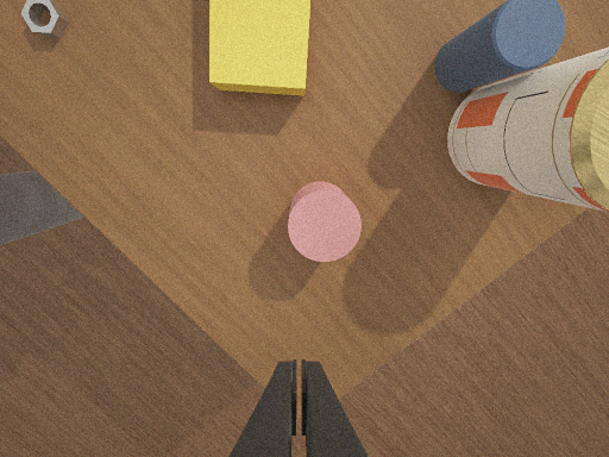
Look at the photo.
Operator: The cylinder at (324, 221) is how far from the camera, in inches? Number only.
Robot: 8.2
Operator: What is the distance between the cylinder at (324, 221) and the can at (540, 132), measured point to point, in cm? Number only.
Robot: 10.9
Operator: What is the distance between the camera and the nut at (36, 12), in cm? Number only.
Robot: 22.3
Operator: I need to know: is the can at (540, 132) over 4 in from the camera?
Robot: Yes
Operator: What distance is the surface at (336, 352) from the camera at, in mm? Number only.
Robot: 282
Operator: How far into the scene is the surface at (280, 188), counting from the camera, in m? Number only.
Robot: 0.253
